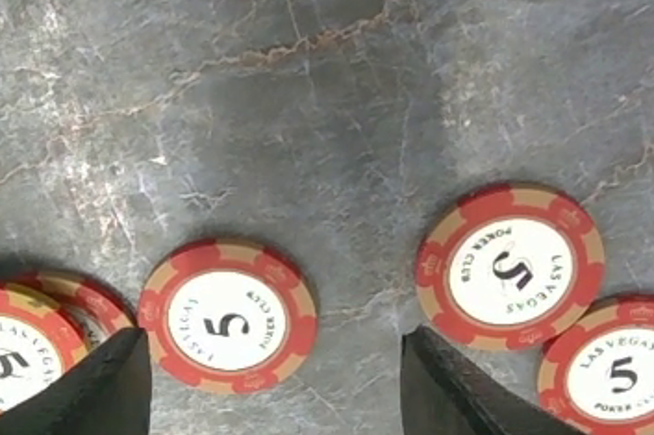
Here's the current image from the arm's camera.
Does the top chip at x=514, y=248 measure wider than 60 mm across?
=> Nope
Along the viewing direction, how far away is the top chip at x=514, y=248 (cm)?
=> 16.7 cm
